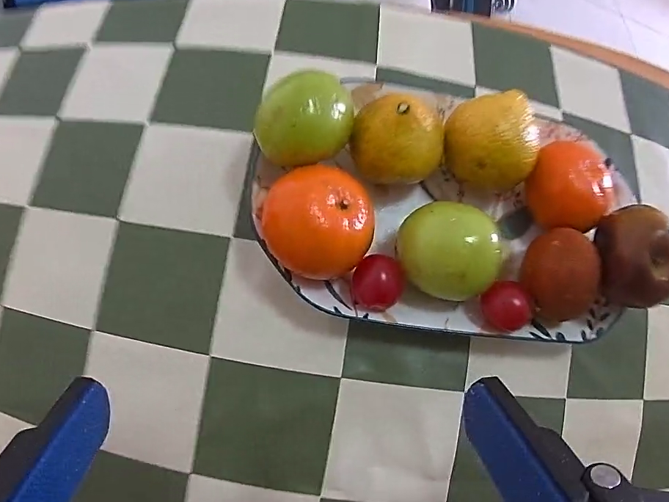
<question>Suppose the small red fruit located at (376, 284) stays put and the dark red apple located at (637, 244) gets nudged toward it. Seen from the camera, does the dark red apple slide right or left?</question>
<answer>Left</answer>
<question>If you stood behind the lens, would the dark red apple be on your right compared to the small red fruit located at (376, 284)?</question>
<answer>Yes</answer>
